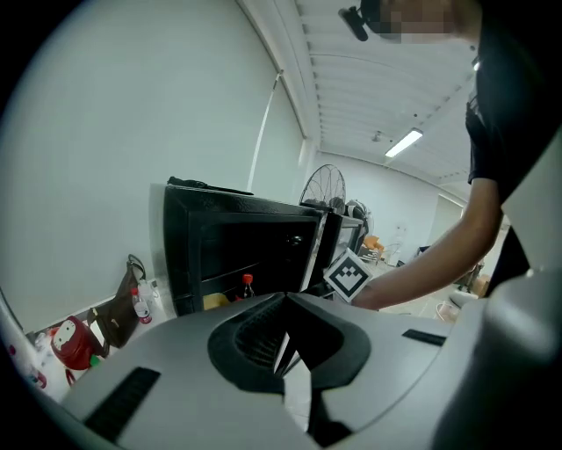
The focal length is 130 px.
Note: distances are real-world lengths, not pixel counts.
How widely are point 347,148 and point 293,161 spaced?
1995mm

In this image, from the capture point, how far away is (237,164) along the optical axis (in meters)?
1.122

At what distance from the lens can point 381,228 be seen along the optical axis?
3.216 m

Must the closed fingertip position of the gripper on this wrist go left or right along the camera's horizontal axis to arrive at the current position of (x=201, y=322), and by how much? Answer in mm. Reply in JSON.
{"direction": "left", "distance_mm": 53}

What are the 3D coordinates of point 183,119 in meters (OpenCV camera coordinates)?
(-0.584, -0.623, 0.541)

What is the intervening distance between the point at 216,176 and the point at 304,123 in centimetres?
228.6

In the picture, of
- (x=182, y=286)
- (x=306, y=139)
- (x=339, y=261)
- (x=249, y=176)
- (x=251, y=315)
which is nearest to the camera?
(x=251, y=315)

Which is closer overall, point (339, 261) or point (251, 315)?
point (251, 315)

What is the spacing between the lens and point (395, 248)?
121.93 inches

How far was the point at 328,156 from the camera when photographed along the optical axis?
349.8 centimetres

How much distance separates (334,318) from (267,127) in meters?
1.790

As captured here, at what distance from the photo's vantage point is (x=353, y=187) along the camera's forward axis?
132.55 inches

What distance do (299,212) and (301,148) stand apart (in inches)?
124.99

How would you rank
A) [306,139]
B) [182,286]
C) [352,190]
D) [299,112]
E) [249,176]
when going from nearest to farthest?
[182,286] → [249,176] → [299,112] → [306,139] → [352,190]

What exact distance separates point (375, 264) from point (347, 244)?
308.1 cm

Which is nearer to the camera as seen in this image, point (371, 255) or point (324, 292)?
point (324, 292)

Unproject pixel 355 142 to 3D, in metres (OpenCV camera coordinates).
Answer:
(1.875, -2.169, 2.863)

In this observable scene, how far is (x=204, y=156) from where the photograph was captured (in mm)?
784

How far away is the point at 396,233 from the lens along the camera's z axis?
3.084 m

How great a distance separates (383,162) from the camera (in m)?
2.960

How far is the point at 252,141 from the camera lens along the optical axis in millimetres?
1199

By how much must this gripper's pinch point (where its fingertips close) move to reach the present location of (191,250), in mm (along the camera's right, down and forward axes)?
(-98, -30, 6)

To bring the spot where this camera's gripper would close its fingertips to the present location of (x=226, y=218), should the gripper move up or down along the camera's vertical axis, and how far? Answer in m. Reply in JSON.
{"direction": "up", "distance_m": 0.062}

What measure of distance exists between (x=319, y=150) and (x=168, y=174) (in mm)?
3873

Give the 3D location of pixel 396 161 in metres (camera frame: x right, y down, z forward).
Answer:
(3.145, -1.802, 2.792)

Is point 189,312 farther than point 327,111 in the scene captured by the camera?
No

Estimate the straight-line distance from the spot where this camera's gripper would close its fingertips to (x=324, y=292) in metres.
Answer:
0.161
